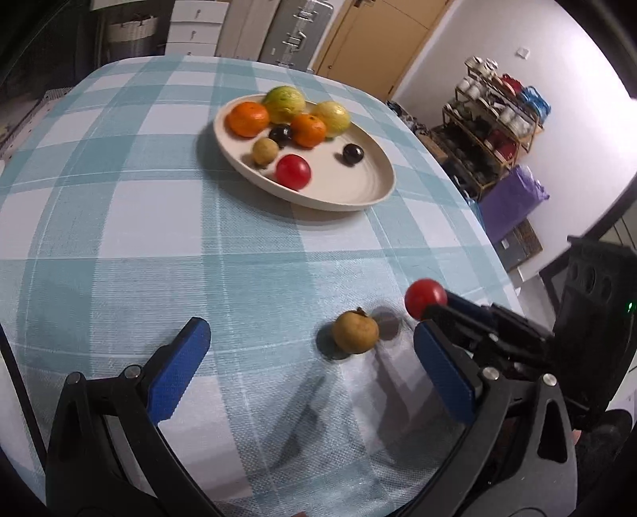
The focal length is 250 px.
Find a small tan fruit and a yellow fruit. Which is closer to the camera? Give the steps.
Small tan fruit: pixel (354, 331), depth ≈ 14.6 cm
Yellow fruit: pixel (337, 119), depth ≈ 27.8 cm
Compare the depths: 14.6 < 27.8
Answer: small tan fruit
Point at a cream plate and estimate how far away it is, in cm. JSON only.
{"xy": [337, 187], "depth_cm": 25.8}
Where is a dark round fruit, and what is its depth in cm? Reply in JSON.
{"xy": [352, 153], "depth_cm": 28.1}
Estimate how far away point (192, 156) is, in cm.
21.1
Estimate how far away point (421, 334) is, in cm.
9.8
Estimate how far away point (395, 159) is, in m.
0.378
